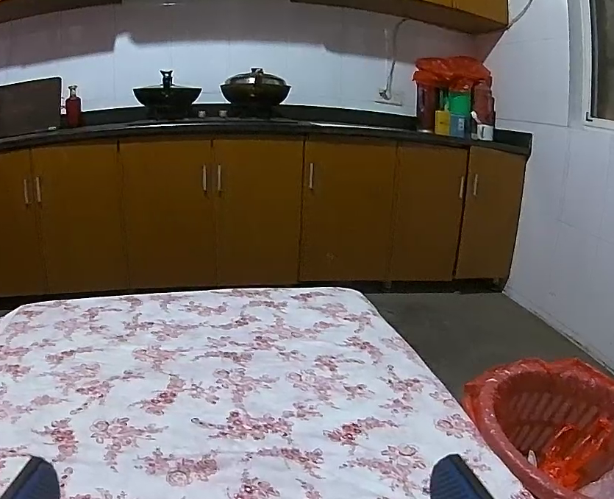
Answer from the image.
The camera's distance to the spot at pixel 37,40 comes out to one hundred ninety-one centimetres.
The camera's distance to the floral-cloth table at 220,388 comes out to forty centimetres.
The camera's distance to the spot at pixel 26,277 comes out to one hundred seventy centimetres.
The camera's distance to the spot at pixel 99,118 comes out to two hundred ten centimetres.
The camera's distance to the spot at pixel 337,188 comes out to one hundred ninety-four centimetres.
